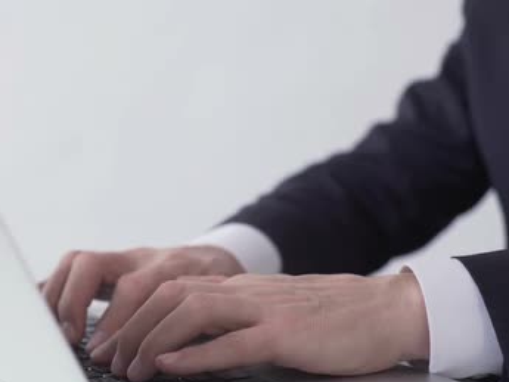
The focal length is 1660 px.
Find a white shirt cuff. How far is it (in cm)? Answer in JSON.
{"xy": [458, 322], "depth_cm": 94.8}
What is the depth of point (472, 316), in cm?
95.5
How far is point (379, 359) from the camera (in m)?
0.936
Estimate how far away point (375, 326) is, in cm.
93.4
